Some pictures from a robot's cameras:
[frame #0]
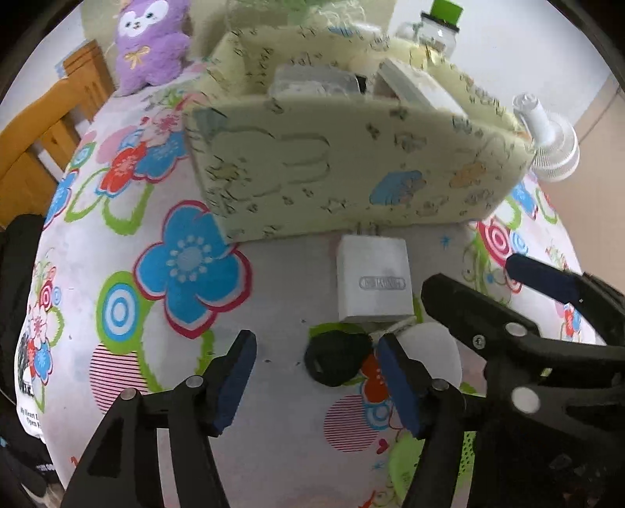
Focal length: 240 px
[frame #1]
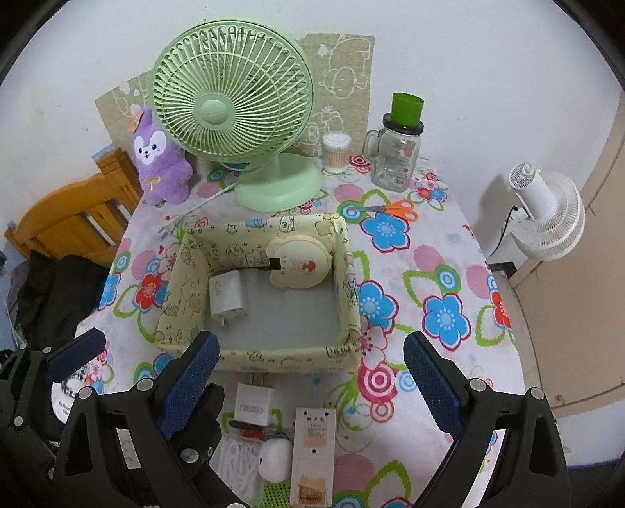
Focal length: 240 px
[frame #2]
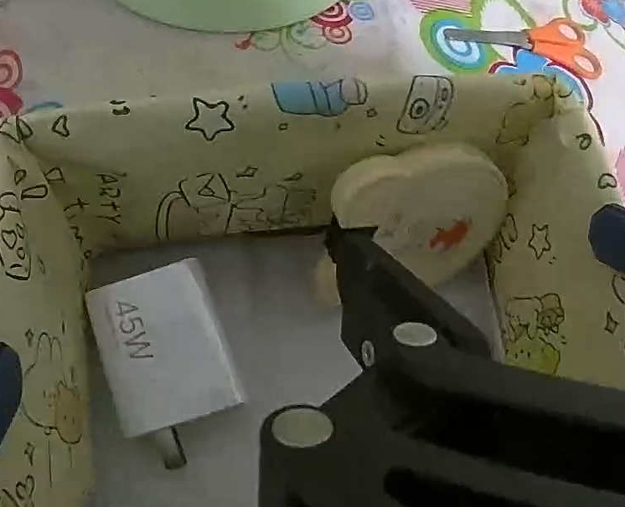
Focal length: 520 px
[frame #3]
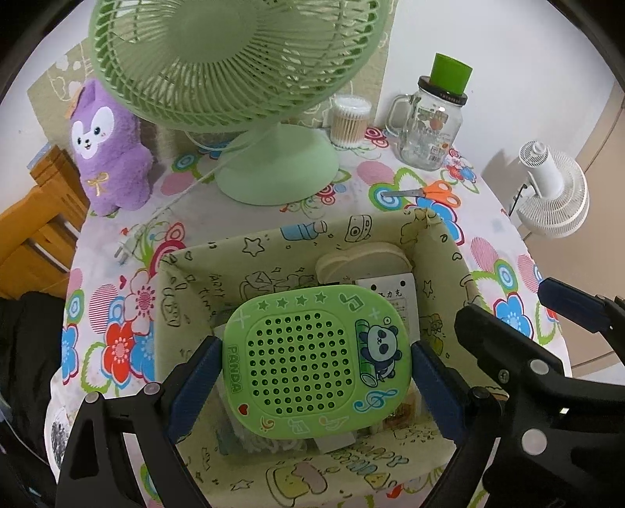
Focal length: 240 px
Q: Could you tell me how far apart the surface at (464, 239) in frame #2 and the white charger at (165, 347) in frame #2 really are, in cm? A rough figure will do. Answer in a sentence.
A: The vector from the surface at (464, 239) in frame #2 to the white charger at (165, 347) in frame #2 has a length of 12 cm.
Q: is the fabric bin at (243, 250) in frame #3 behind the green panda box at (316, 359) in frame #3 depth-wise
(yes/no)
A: Yes.
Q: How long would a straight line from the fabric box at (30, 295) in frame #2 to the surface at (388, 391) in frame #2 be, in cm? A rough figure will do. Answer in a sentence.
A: The straight-line distance between the fabric box at (30, 295) in frame #2 and the surface at (388, 391) in frame #2 is 10 cm.
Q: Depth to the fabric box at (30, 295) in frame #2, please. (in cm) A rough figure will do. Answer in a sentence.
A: The photo places the fabric box at (30, 295) in frame #2 at a depth of 12 cm.
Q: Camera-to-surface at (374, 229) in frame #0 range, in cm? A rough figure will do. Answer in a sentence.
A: Looking through the camera, the surface at (374, 229) in frame #0 is about 16 cm away.
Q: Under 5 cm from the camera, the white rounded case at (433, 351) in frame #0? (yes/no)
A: No.
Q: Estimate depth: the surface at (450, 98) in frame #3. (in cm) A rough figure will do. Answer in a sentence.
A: The camera sees the surface at (450, 98) in frame #3 at a depth of 21 cm.
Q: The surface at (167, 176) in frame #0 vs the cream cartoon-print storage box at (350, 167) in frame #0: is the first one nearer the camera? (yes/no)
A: No.
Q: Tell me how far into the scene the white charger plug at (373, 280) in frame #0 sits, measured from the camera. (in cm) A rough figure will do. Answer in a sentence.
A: The white charger plug at (373, 280) in frame #0 appears at a camera distance of 12 cm.
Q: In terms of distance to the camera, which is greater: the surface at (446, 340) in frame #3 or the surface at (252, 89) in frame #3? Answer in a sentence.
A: Between the surface at (446, 340) in frame #3 and the surface at (252, 89) in frame #3, the one lying at greater depth is the surface at (446, 340) in frame #3.
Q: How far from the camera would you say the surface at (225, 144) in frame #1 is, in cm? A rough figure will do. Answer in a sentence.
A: From where the picture was taken, the surface at (225, 144) in frame #1 is about 26 cm away.
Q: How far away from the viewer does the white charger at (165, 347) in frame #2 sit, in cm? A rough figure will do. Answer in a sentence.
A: The white charger at (165, 347) in frame #2 has a depth from the camera of 17 cm.
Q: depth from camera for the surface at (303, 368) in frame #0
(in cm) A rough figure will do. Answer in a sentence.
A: The camera sees the surface at (303, 368) in frame #0 at a depth of 13 cm.
